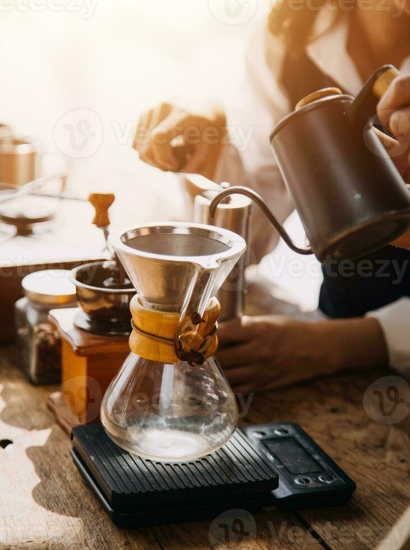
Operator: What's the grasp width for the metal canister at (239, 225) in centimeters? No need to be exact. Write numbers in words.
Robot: Five centimetres
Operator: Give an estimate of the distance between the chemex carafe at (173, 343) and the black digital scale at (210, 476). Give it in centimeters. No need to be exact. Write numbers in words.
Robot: Eleven centimetres
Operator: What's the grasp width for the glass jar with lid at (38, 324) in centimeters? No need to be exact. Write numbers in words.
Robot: Six centimetres
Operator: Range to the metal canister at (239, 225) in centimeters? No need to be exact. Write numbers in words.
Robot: Eighty-four centimetres
